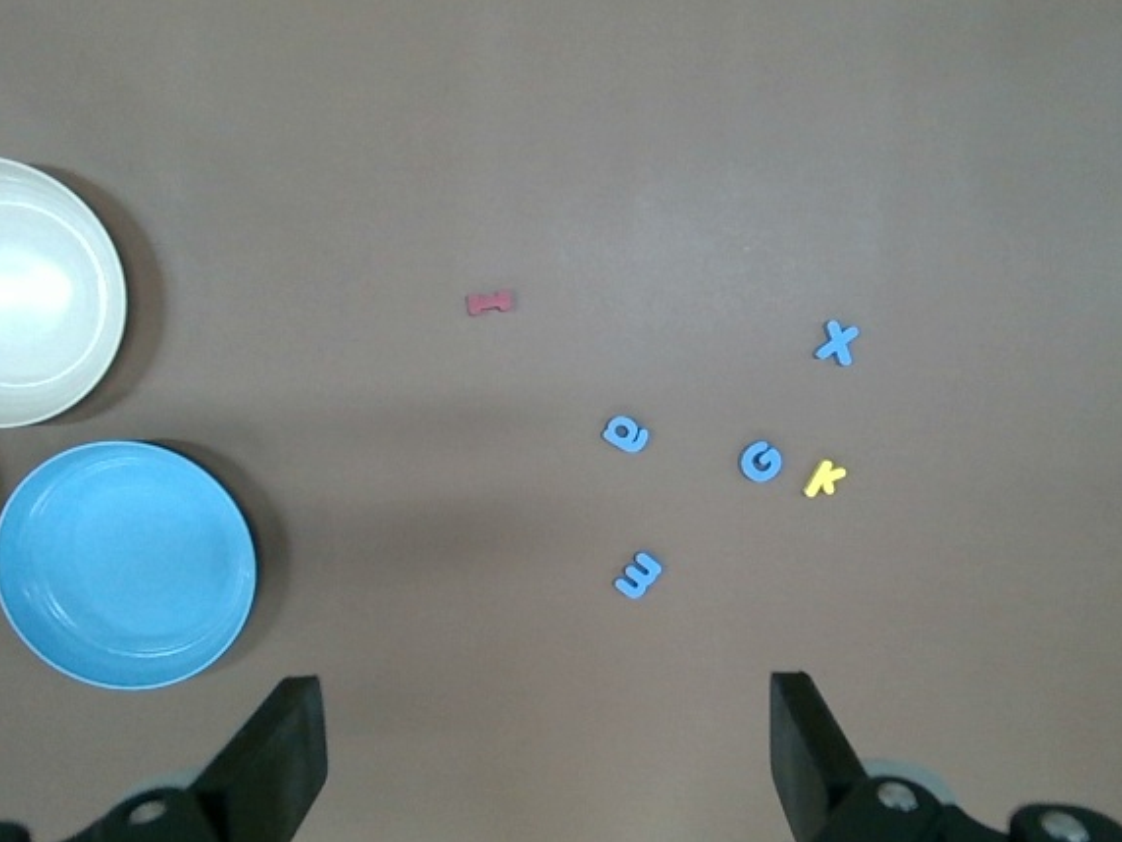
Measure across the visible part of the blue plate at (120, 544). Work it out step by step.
True span: about 19.6 cm
Edge pixels: (125, 442), (125, 687)
Apparent span = 687 - 442 = 245 px
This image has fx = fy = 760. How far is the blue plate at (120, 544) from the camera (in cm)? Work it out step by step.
Distance = focal length * true span / apparent span = 760 * 19.6 / 245 = 60.8 cm
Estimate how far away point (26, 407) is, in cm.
56.9
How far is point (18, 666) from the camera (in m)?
0.610
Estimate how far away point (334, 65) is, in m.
0.566
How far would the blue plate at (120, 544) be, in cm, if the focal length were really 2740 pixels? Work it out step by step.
Distance = focal length * true span / apparent span = 2740 * 19.6 / 245 = 219.2 cm
